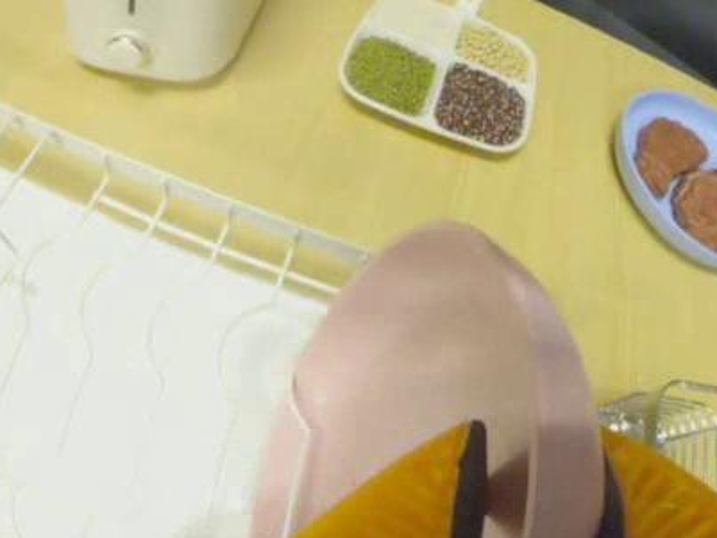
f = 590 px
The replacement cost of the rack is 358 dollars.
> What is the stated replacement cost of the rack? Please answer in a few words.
358 dollars
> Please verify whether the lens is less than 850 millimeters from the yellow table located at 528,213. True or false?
true
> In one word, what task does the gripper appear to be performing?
Racking
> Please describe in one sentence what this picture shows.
A gripper with orange fingers holds a pink plate at a white wire rack on a yellow wooden table, with a divided tray of beans and grains, a blue dish of brown patties, a wire basket and a white appliance nearby.
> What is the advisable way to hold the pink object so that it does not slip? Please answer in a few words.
Grip its rim firmly
